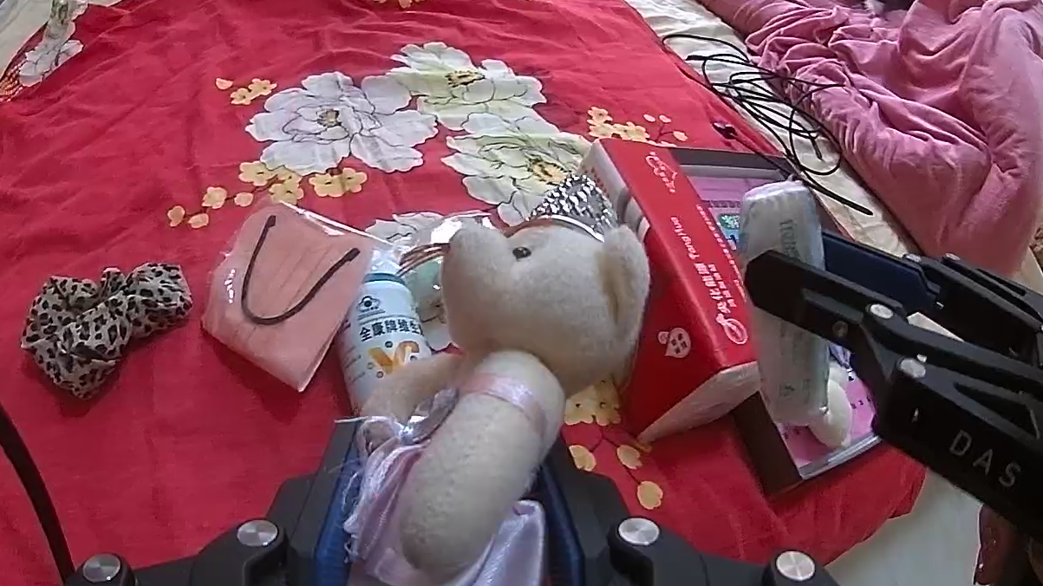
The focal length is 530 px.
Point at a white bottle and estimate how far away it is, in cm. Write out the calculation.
Pixel: (386, 339)
Edge pixels: (337, 343), (417, 315)
Size in pixels = √((417 − 337)² + (343 − 315)²) = 85 px
Physical size ≈ 4.6 cm
Distance from the camera = focal length × physical size / size in pixels = 530 × 4.6 / 85 = 28.7 cm
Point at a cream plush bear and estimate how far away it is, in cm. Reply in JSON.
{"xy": [524, 330], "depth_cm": 9.8}
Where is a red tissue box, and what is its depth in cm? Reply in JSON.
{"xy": [672, 296], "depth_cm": 27.4}
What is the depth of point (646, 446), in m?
0.30
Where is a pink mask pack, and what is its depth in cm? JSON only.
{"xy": [282, 296], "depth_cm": 28.2}
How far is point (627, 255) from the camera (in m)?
0.10
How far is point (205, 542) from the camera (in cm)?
22.4
